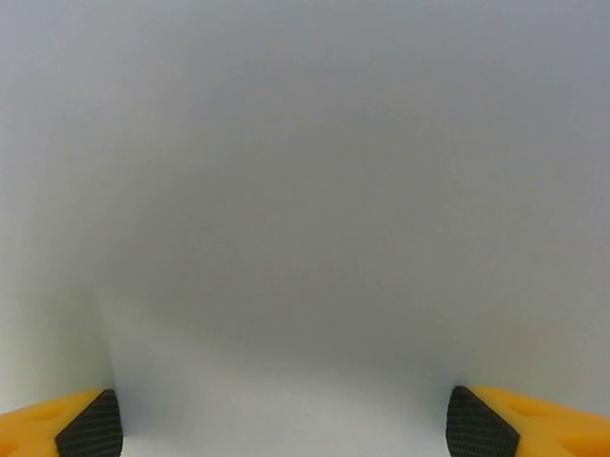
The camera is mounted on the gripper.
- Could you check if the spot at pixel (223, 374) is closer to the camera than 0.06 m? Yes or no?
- no
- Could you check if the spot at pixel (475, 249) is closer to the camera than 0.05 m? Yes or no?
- no
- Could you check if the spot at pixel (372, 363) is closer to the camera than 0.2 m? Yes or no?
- yes
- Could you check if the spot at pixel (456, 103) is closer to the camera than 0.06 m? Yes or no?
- no
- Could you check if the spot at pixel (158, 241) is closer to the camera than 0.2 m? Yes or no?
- yes
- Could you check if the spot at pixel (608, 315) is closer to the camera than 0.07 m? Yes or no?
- no
